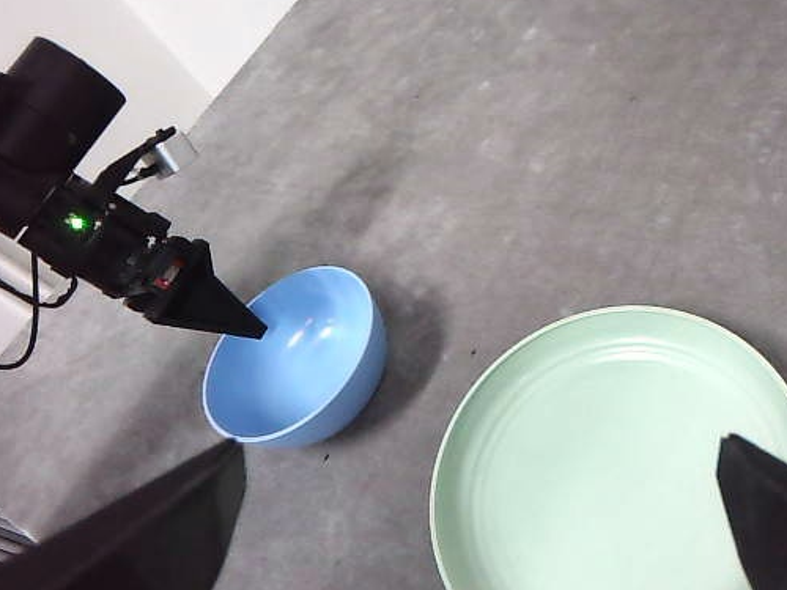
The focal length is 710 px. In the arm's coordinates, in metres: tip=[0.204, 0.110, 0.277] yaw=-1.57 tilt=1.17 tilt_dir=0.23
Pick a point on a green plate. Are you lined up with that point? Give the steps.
Green plate: at (583, 535)
Going straight down, the gripper lands: below the image
Error right in the image ≈ -0.064 m
Error up in the image ≈ 0.093 m
Image right, in the arm's axes = (cos(yaw), sin(yaw)) = (cos(-1.57), sin(-1.57)) = (0.001, -1.000)
Image up, in the arm's axes = (-sin(yaw), cos(yaw)) = (1.000, 0.001)
Move = error right × image right + error up × image up = -0.064 × (0.001, -1.000) + 0.093 × (1.000, 0.001) = (0.093, 0.064) m
New position = tip + move = (0.204, 0.110) + (0.093, 0.064) = (0.297, 0.174) m
Distance to move = √(0.093² + 0.064²) = 0.113 m
Lined up (within 0.02 m)? 0.113 ≥ 0.02, so no
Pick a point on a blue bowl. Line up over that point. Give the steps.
Blue bowl: at (291, 386)
Going straight down, the gripper lands: below the image
Error right in the image ≈ -0.268 m
Error up in the image ≈ 0.235 m
Image right, in the arm's axes = (cos(yaw), sin(yaw)) = (cos(-1.57), sin(-1.57)) = (0.001, -1.000)
Image up, in the arm's axes = (-sin(yaw), cos(yaw)) = (1.000, 0.001)
Move = error right × image right + error up × image up = -0.268 × (0.001, -1.000) + 0.235 × (1.000, 0.001) = (0.235, 0.268) m
New position = tip + move = (0.204, 0.110) + (0.235, 0.268) = (0.439, 0.378) m
Distance to move = √(0.235² + 0.268²) = 0.356 m
Lined up already (within 0.02 m)? 0.356 ≥ 0.02, so no
